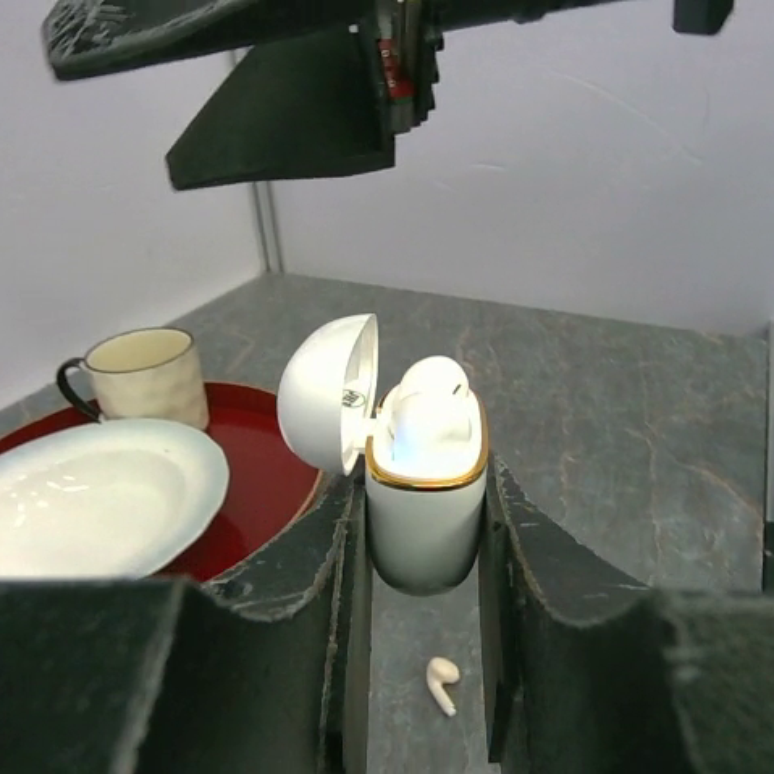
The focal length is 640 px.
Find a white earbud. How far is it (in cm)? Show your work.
Location: (441, 671)
Endpoints: (443, 658), (443, 711)
Apparent span = 711 - 658 = 53 px
Physical span ≈ 2.8 cm
Distance from the camera = focal length * physical span / apparent span = 640 * 2.8 / 53 = 33.8 cm
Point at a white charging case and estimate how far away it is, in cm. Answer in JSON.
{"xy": [424, 517], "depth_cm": 10.8}
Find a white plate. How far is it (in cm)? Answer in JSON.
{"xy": [100, 500], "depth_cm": 47.5}
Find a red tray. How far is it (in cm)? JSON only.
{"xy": [273, 483], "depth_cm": 51.5}
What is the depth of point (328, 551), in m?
0.090
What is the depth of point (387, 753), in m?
0.324
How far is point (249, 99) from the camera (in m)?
0.231
